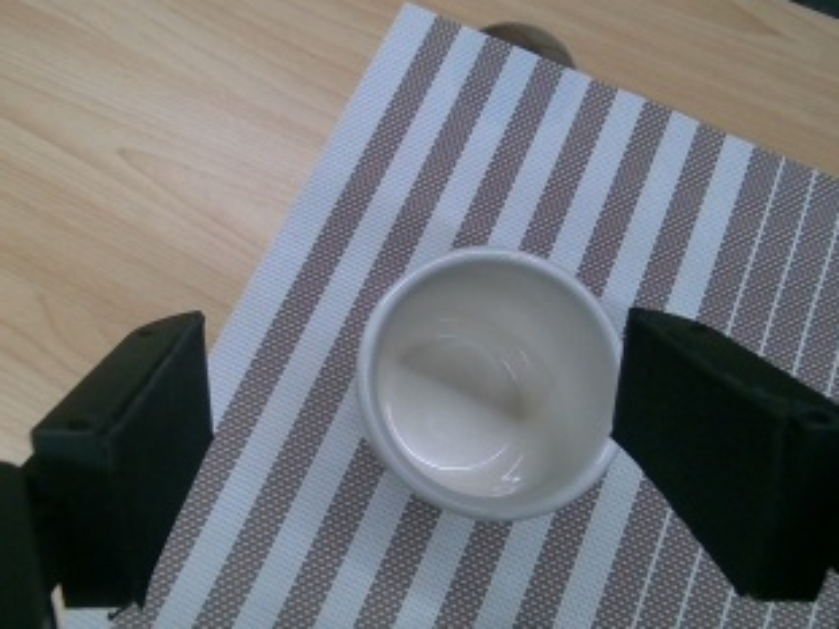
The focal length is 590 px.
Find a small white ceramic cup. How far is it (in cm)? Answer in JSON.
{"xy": [489, 344], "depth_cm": 19.8}
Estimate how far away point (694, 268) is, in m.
0.21
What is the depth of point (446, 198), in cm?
21.9
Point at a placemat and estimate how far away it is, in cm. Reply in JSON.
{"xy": [497, 152], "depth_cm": 22.4}
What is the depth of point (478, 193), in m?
0.22
